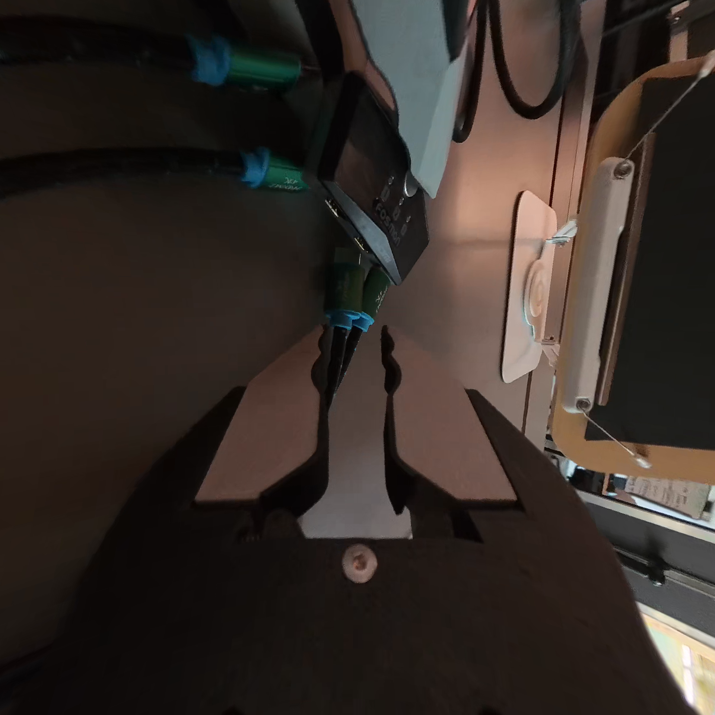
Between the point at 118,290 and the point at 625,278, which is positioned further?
the point at 625,278

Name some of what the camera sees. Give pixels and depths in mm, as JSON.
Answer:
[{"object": "switch", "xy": [377, 193], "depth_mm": 127}, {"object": "table", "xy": [135, 309], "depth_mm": 103}]

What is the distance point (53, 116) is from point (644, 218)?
350mm

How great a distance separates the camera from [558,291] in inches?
20.19

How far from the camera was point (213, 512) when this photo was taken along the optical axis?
6.1 centimetres

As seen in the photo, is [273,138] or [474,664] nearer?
[474,664]

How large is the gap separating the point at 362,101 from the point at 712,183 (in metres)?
0.29

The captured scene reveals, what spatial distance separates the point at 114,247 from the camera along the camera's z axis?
97 millimetres

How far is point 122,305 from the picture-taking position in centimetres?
10.0

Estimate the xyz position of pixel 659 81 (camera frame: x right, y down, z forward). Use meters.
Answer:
(0.220, -0.201, 0.218)

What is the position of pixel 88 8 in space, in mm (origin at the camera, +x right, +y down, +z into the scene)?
(-77, -100, 86)

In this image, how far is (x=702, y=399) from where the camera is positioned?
256 millimetres

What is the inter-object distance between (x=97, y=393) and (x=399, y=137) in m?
0.15

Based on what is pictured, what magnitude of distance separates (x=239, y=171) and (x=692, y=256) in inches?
13.08

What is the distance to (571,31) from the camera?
16.3 centimetres

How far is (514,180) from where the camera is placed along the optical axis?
31.9 centimetres

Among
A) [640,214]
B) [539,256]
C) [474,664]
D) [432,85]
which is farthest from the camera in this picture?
[539,256]

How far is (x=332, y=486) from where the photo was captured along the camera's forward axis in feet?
0.60
